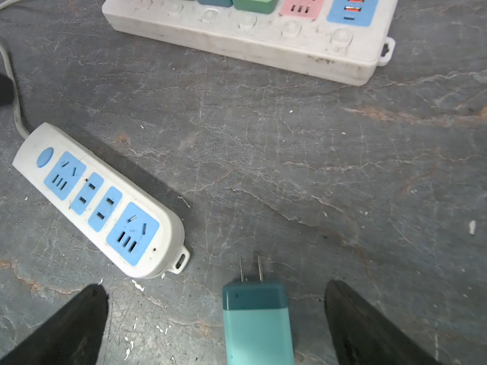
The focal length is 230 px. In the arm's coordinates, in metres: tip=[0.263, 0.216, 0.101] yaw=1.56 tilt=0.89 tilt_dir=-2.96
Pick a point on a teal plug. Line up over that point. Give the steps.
Teal plug: at (256, 317)
Going straight down, the gripper lands at: (237, 282)
Offset right in the picture ≈ 0.011 m
Offset up in the picture ≈ -0.019 m
Picture right, in the arm's axes = (cos(yaw), sin(yaw)) = (cos(1.56), sin(1.56)) = (0.011, 1.000)
Picture up, in the arm's axes = (-sin(yaw), cos(yaw)) = (-1.000, 0.011)
Move = offset right × picture right + offset up × picture up = 0.011 × (0.011, 1.000) + (-0.019) × (-1.000, 0.011) = (0.019, 0.011) m
Target = tip + move = (0.263, 0.216) + (0.019, 0.011) = (0.282, 0.227) m
Distance to move = √(0.019² + 0.011²) = 0.022 m
Lined up already (within 0.02 m)? 0.022 ≥ 0.02, so no
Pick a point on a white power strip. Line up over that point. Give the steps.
White power strip: at (130, 226)
Going straight down, the gripper lands at: (237, 282)
Offset right in the picture ≈ -0.080 m
Offset up in the picture ≈ 0.036 m
Picture right, in the arm's axes = (cos(yaw), sin(yaw)) = (cos(1.56), sin(1.56)) = (0.011, 1.000)
Picture up, in the arm's axes = (-sin(yaw), cos(yaw)) = (-1.000, 0.011)
Move = offset right × picture right + offset up × picture up = -0.080 × (0.011, 1.000) + 0.036 × (-1.000, 0.011) = (-0.037, -0.080) m
Target = tip + move = (0.263, 0.216) + (-0.037, -0.080) = (0.226, 0.136) m
Distance to move = √((-0.037)² + (-0.080)²) = 0.088 m
Lined up already (within 0.02 m)? 0.088 ≥ 0.02, so no
